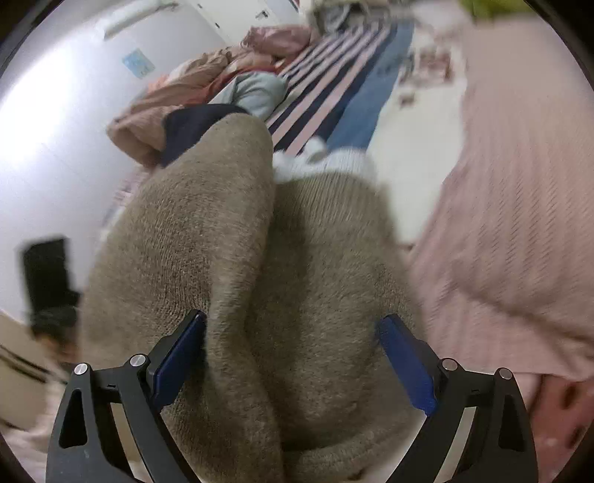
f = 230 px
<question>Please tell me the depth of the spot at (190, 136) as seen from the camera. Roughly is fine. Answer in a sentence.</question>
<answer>The z-distance from the camera to the spot at (190, 136) is 33 centimeters.</answer>
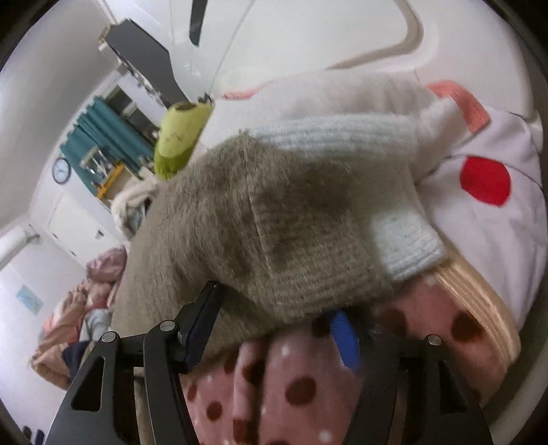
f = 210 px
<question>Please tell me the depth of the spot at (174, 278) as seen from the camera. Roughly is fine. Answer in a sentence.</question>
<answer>The z-distance from the camera to the spot at (174, 278) is 11 centimeters.</answer>
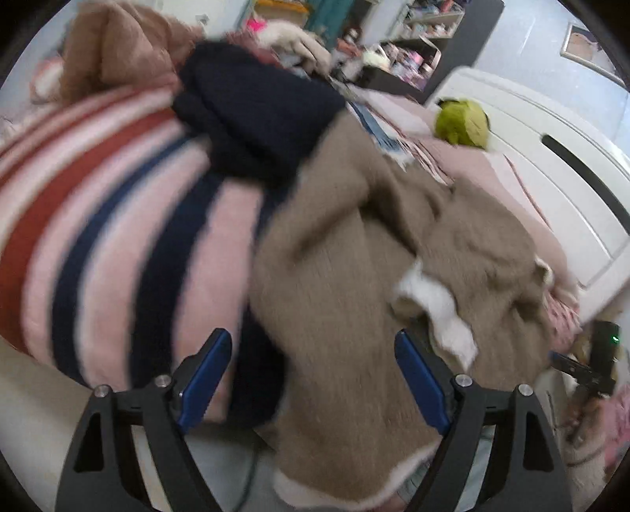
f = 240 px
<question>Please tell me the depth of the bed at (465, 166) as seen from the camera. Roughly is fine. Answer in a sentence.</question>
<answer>The z-distance from the camera to the bed at (465, 166) is 55 centimeters.</answer>
